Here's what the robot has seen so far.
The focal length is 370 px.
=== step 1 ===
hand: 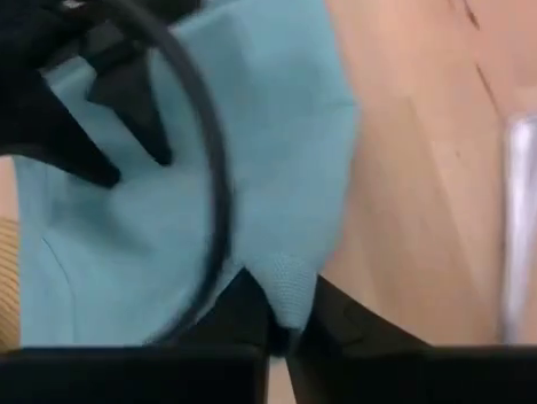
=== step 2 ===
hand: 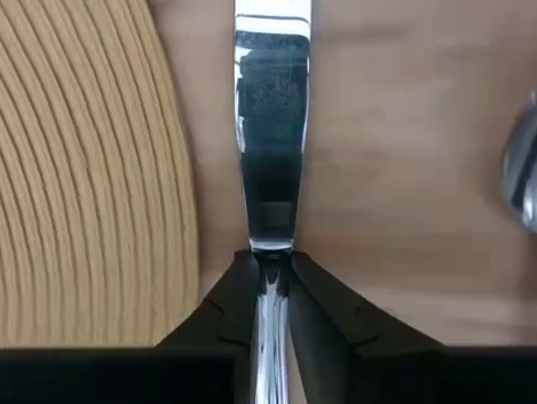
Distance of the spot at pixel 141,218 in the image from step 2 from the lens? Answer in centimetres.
Maybe 10.5 centimetres.
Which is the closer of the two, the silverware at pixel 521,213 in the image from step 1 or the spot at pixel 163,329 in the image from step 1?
The silverware at pixel 521,213 in the image from step 1 is nearer the lens.
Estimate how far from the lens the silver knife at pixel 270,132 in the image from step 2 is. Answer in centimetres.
It's 9.3 centimetres away.
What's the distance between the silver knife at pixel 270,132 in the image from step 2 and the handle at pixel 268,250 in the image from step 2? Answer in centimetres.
Roughly 3.2 centimetres in a straight line.
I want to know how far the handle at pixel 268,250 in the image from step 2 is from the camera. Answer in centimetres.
That's 10.2 centimetres.
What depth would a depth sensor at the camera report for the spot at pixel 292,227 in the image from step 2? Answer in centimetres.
Roughly 10.1 centimetres from the viewpoint.
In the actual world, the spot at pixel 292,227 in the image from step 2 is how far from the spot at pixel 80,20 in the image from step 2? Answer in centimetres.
Roughly 7.7 centimetres in a straight line.
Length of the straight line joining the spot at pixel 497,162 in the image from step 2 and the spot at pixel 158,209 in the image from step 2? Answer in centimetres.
9.2 centimetres
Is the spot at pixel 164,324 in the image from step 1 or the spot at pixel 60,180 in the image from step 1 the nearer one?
I'd say the spot at pixel 164,324 in the image from step 1.
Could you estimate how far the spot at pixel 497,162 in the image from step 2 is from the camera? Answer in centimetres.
10.2 centimetres, roughly.
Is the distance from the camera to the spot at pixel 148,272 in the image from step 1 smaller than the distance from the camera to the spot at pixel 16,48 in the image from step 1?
No.
